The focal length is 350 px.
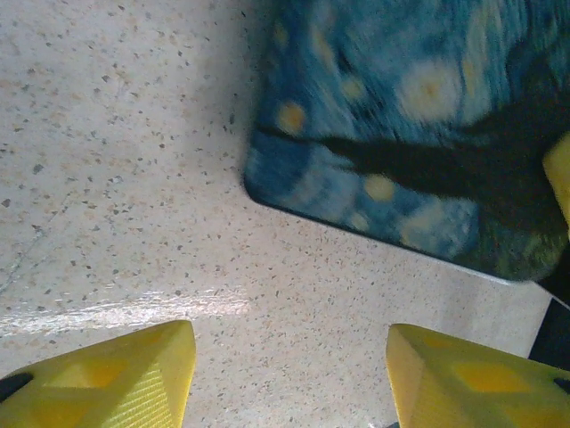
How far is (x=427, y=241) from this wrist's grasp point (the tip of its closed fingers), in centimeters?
7.0

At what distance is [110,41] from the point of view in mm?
151

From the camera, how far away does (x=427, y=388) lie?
6.8 cm

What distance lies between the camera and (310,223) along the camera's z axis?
248mm

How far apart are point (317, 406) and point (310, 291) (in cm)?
12.7

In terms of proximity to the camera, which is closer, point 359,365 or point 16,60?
point 16,60

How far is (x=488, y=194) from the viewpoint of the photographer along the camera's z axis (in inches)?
4.75

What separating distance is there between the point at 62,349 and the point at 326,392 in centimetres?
22.9

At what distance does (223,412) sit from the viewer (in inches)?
9.94

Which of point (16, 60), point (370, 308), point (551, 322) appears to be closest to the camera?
point (16, 60)

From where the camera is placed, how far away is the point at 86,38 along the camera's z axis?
146 millimetres

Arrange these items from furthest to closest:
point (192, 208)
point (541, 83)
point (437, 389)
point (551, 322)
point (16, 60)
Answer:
point (551, 322) > point (192, 208) > point (16, 60) > point (541, 83) > point (437, 389)

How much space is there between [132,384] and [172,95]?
0.476ft

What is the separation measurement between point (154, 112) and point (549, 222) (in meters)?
0.170

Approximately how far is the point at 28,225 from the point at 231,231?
0.332 ft

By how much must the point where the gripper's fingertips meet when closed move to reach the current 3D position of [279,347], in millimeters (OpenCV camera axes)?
(-6, 68, 173)

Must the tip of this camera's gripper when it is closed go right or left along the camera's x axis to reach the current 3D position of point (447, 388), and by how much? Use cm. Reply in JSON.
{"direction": "right", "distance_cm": 2.7}

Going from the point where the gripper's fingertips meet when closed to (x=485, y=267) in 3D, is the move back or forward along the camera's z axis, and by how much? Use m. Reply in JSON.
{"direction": "forward", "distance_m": 0.031}

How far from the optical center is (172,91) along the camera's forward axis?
0.561 feet

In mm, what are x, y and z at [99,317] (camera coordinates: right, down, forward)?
(-98, 55, 182)

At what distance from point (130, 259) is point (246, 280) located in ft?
0.248

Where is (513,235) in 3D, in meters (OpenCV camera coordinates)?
(0.079, 0.008, 0.119)

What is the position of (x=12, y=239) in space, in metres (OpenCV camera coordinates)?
(-0.120, 0.011, 0.151)

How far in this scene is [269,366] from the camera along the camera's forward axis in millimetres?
265

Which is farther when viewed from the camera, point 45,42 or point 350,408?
point 350,408

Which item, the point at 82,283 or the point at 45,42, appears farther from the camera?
the point at 82,283

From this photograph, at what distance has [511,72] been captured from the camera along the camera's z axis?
117 mm
